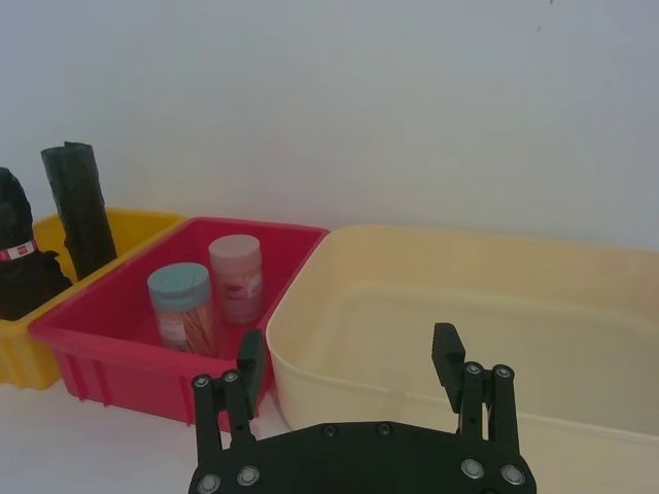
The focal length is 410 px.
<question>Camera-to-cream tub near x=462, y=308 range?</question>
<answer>0.45 metres.</answer>
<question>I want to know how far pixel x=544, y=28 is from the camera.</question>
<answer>0.41 metres.</answer>
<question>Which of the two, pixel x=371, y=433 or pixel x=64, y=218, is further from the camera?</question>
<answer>Pixel x=64, y=218.</answer>
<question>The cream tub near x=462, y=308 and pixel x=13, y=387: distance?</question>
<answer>0.43 metres.</answer>
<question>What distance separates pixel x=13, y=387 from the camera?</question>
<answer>0.34 metres.</answer>
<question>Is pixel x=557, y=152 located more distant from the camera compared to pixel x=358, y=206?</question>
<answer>No.</answer>
